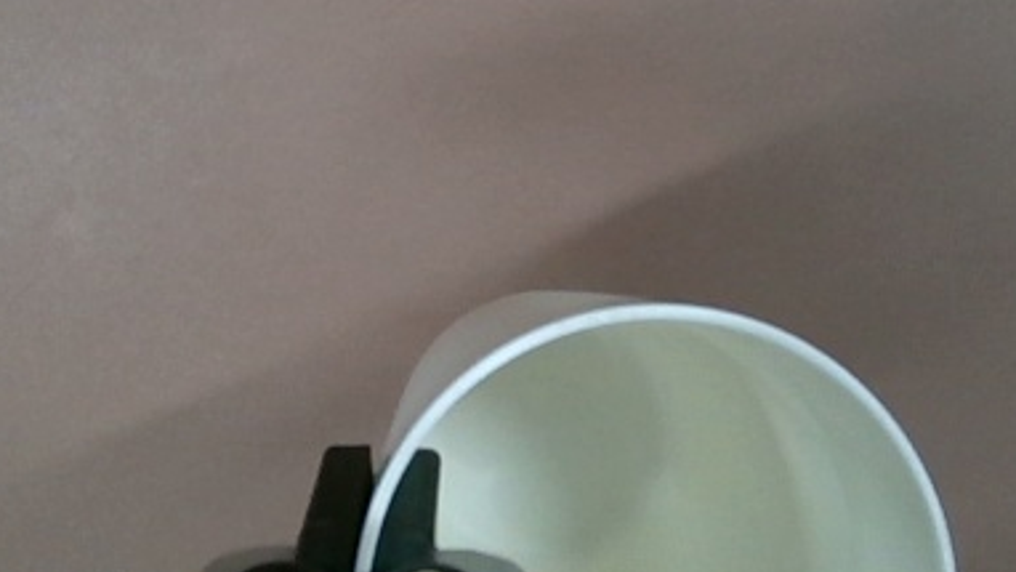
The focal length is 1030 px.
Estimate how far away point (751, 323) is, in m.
0.150
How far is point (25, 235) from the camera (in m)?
0.300
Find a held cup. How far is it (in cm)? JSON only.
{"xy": [700, 488], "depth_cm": 19.7}
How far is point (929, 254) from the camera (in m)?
0.312
